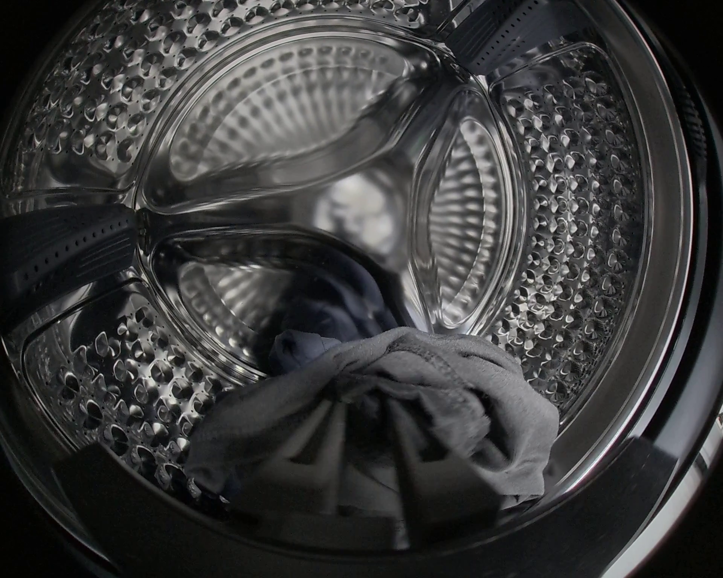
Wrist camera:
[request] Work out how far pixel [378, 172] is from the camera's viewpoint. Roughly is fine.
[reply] about 0.16 metres
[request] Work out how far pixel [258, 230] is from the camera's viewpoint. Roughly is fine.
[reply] about 0.17 metres
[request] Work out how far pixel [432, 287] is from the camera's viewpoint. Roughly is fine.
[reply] about 0.23 metres
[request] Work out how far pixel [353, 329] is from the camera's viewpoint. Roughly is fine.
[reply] about 0.24 metres
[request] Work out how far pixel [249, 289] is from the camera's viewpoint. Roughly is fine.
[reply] about 0.19 metres
